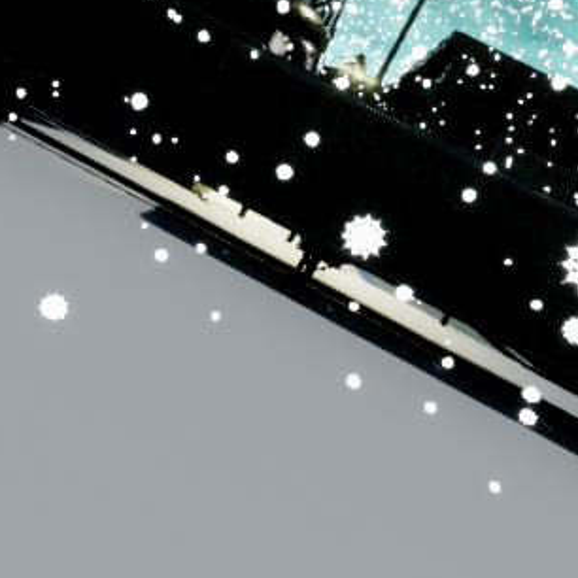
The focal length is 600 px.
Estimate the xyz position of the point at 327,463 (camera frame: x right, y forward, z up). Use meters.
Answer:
(0.31, 5.80, -1.56)

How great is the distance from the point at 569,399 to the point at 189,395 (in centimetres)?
1542

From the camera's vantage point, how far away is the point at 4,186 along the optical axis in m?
8.56

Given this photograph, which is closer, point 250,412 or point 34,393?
point 34,393

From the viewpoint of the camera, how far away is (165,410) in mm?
4934

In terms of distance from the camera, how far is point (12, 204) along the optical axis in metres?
7.87

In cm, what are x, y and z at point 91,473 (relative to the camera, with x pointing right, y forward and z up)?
(-122, 368, -111)

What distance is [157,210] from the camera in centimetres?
1364

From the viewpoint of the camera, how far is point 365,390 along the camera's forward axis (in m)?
8.88

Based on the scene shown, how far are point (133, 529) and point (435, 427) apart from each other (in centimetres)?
630

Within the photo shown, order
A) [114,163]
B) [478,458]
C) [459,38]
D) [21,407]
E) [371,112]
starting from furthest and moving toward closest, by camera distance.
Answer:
[459,38]
[114,163]
[371,112]
[478,458]
[21,407]

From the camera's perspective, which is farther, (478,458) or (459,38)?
(459,38)

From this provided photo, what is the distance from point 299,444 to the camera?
5859 mm

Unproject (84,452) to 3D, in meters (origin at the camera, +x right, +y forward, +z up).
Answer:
(-1.31, 3.81, -1.03)

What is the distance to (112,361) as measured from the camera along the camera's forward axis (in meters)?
5.22

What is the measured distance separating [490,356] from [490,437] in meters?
8.30

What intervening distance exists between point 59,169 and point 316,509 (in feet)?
32.0

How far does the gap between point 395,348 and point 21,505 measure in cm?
1068

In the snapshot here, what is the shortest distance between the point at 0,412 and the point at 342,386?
537 cm

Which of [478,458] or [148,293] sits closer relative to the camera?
[148,293]

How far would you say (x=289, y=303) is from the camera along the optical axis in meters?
11.7

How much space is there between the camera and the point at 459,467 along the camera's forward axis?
7.95m

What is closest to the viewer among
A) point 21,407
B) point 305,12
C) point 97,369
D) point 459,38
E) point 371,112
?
point 21,407
